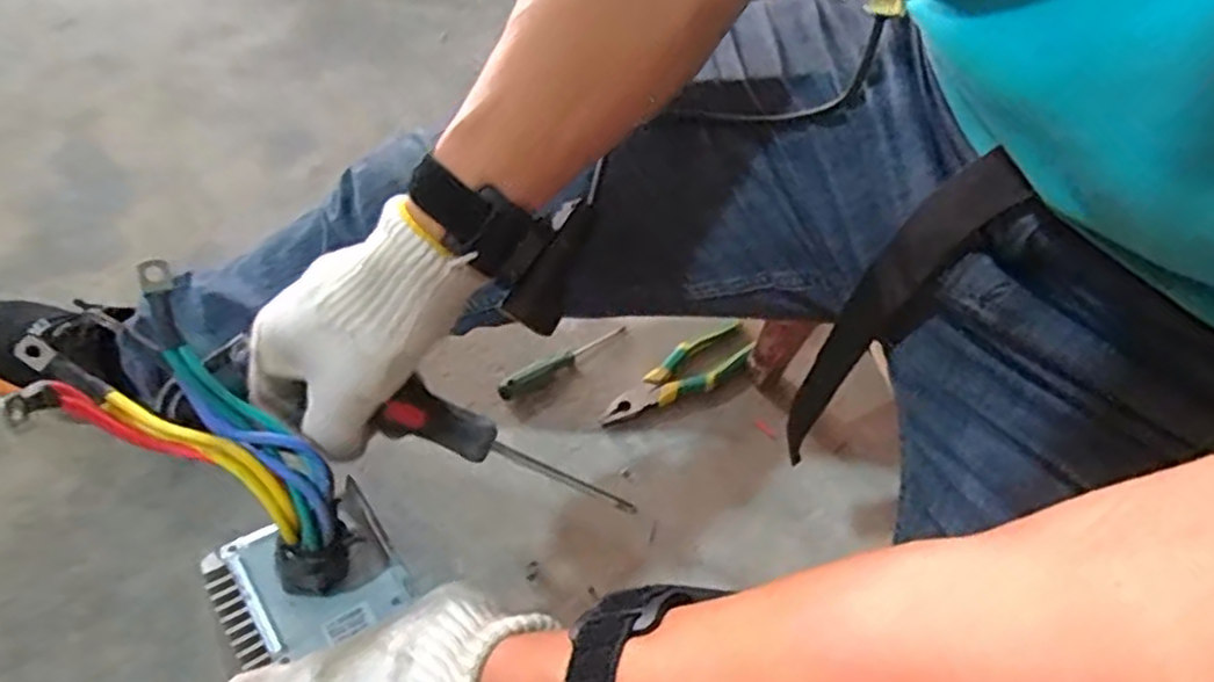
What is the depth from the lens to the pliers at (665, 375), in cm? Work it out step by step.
Opposite edges: (609, 403), (754, 343)
Real size parallel to the image plane ≈ 17.1 cm
Apparent size = √((754 − 609)² + (403 − 343)²) = 157 px
Focal length ≈ 750 px
Depth = focal length × real size / apparent size = 750 × 17.1 / 157 = 81.7 cm
